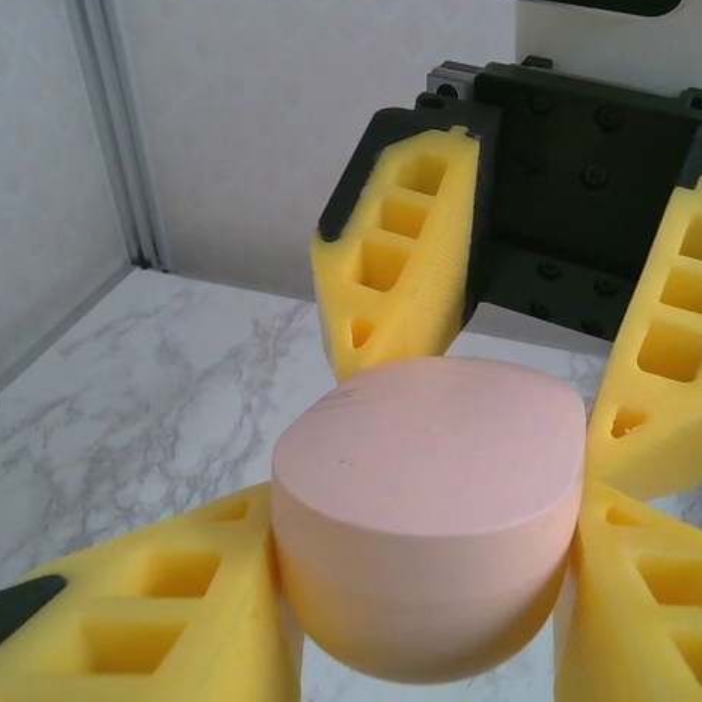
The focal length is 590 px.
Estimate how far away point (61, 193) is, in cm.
64.6
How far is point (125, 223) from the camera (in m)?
0.762
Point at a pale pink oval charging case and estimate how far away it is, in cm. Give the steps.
Position in the image: (427, 494)
Endpoints: (274, 513), (573, 526)
Size in the image = sqrt((573 - 274)^2 + (526 - 513)^2) = 299 px
Physical size ≈ 3.4 cm
Depth = focal length * physical size / size in the image = 590 * 3.4 / 299 = 6.7 cm
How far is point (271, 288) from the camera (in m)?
0.820
